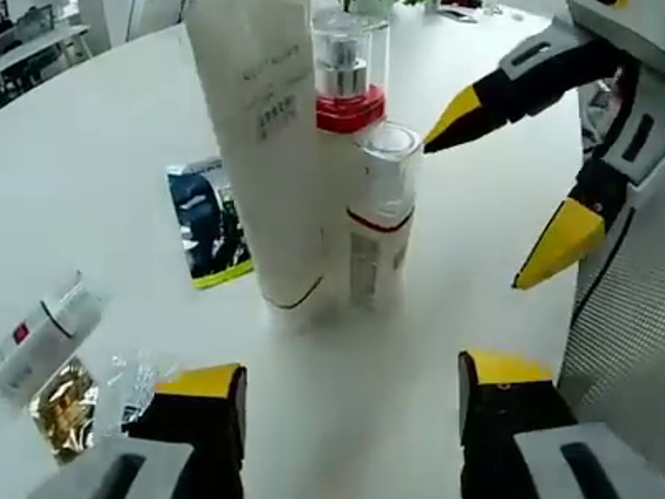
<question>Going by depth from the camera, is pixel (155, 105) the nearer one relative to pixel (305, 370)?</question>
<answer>No.</answer>
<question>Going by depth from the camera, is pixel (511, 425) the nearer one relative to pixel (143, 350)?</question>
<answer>Yes.</answer>
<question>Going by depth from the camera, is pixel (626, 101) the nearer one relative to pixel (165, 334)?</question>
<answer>Yes.</answer>
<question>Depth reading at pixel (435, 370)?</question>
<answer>Roughly 19.7cm.</answer>
